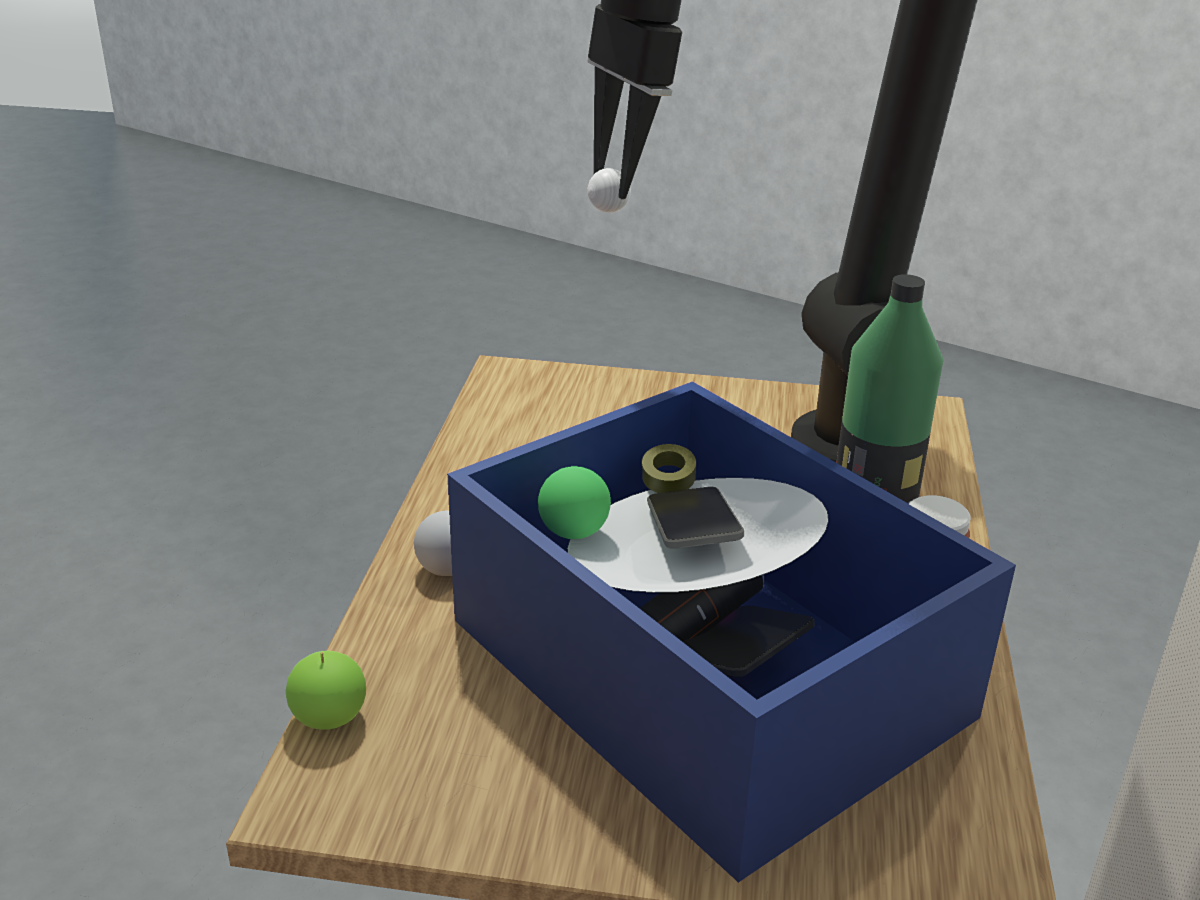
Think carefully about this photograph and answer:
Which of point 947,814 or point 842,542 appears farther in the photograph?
point 842,542

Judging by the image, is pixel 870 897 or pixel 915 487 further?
pixel 915 487

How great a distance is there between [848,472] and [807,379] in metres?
2.530

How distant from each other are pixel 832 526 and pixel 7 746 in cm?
182.0

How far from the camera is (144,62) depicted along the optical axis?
5.318 m

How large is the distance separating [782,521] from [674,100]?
310.5 centimetres

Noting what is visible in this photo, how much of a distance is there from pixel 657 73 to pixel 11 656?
6.658 ft

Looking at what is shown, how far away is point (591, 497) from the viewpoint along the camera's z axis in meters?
1.142

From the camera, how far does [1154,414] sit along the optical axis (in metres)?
3.530

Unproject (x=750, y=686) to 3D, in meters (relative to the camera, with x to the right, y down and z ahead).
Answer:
(0.138, 0.217, 1.169)

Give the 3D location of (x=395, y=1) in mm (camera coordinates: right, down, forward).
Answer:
(-718, -1574, 4469)

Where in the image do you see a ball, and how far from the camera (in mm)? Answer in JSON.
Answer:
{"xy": [574, 502], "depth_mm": 1137}

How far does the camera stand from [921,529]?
3.639 ft

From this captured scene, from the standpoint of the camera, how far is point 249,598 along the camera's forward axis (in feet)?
9.027

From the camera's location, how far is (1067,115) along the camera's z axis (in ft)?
11.197

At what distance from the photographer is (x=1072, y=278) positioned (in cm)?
359.6

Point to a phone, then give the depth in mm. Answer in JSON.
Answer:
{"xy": [694, 517], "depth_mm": 1149}

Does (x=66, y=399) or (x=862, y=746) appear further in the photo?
(x=66, y=399)

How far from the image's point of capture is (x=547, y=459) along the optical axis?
121.4cm
